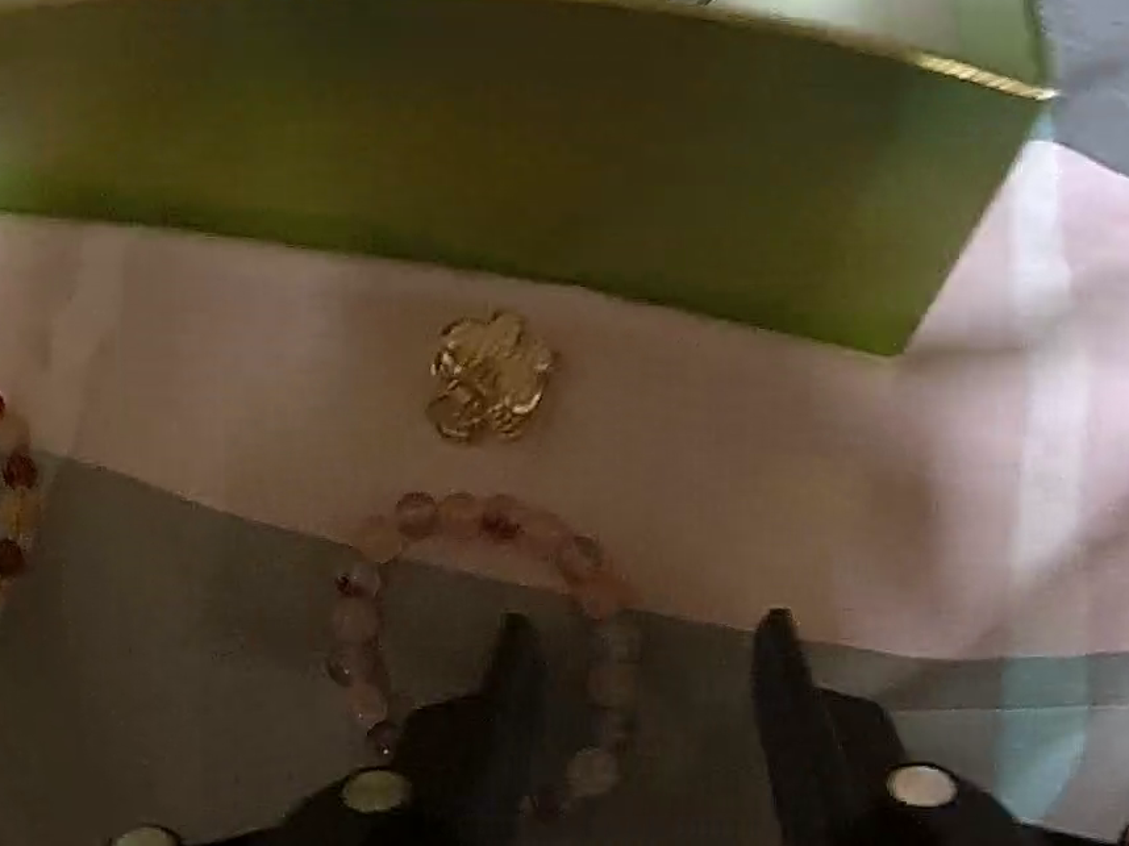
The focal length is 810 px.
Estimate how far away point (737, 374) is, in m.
0.15
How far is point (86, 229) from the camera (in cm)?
15.9
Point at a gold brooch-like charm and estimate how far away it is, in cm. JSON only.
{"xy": [492, 367], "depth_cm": 14.2}
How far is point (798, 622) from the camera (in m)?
0.13
